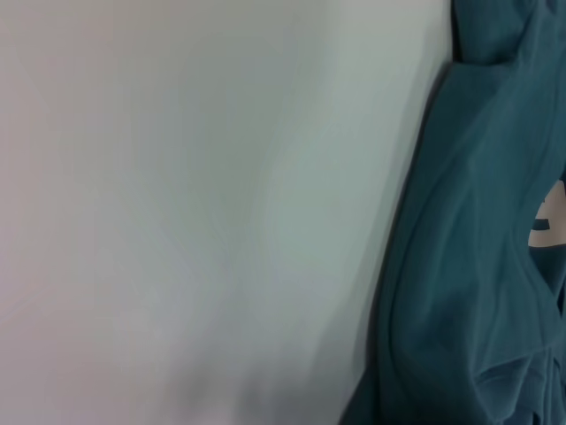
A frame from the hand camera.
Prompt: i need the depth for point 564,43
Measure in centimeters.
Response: 27.4 centimeters, roughly.

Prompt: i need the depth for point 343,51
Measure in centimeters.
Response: 17.3 centimeters, roughly.

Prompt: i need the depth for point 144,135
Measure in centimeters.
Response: 11.6 centimeters, roughly.

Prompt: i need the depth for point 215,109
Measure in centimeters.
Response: 13.2 centimeters, roughly.

